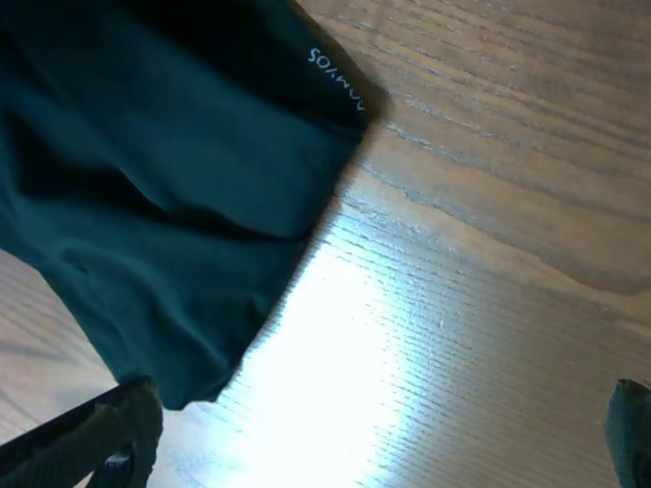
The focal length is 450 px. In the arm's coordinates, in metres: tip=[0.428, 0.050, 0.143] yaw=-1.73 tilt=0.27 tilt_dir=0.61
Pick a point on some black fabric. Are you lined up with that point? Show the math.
Black fabric: at (155, 120)
Where the gripper would land: (438, 249)
Error right in the image ≈ -0.155 m
Error up in the image ≈ 0.067 m
Image right, in the arm's axes = (cos(yaw), sin(yaw)) = (cos(-1.73), sin(-1.73)) = (-0.159, -0.987)
Image up, in the arm's axes = (-sin(yaw), cos(yaw)) = (0.987, -0.159)
Move = error right × image right + error up × image up = -0.155 × (-0.159, -0.987) + 0.067 × (0.987, -0.159) = (0.091, 0.142) m
Target = tip + move = (0.428, 0.050) + (0.091, 0.142) = (0.519, 0.192) m
Length of the move = √(0.091² + 0.142²) = 0.169 m
Lined up (within 0.02 m)? 0.169 ≥ 0.02, so no
